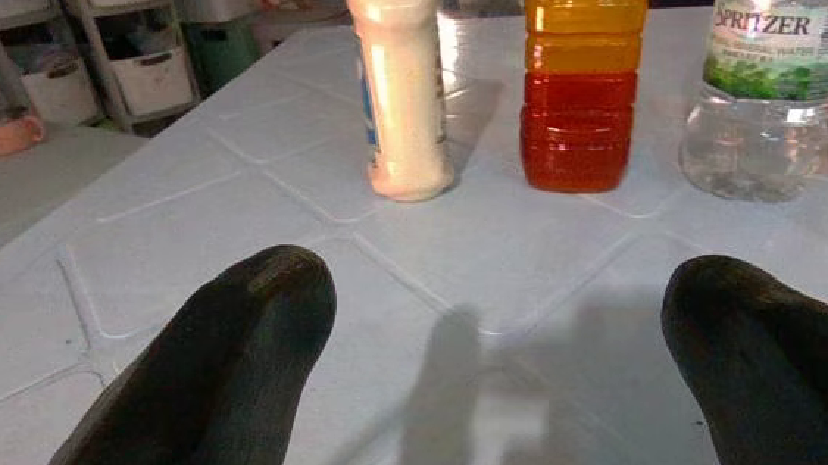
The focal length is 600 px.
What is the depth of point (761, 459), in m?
0.076
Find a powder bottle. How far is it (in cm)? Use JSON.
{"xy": [396, 52], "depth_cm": 26.1}
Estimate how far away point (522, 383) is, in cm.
19.0
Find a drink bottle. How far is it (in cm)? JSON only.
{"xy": [589, 37], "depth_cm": 26.3}
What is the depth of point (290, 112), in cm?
44.7
